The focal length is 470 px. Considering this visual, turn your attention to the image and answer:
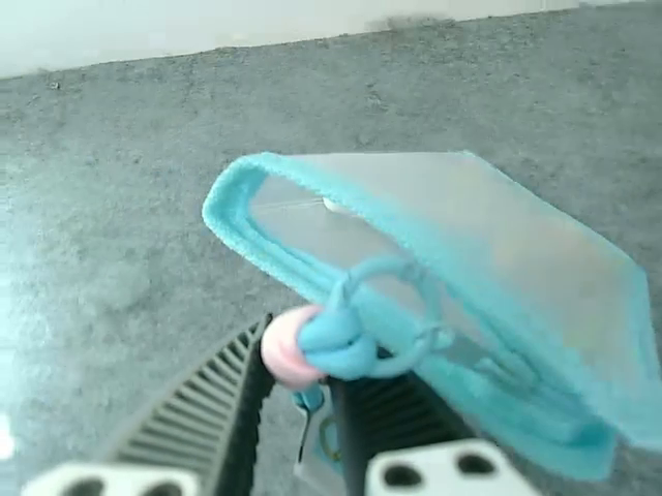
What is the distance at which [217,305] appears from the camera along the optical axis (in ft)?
0.740

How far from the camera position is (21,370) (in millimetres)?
217

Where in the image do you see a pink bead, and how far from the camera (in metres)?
(280, 346), 0.104 metres

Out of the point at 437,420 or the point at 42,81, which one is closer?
the point at 437,420

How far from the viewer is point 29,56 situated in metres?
0.302

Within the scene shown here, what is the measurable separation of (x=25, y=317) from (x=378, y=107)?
0.683 feet

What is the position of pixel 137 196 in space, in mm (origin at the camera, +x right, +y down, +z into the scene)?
(-98, -26, 249)

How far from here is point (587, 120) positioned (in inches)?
9.94

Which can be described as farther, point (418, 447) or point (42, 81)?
point (42, 81)

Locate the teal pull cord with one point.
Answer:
(388, 300)

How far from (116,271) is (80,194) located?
0.164ft

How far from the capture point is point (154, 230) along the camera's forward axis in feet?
0.791

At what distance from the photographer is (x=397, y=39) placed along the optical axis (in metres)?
0.274

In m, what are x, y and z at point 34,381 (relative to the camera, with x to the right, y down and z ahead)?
(-0.131, 0.062, 0.215)

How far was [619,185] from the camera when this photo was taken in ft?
0.786

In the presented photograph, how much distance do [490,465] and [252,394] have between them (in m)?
0.047

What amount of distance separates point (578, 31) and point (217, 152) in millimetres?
218

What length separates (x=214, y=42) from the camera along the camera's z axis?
11.66 inches
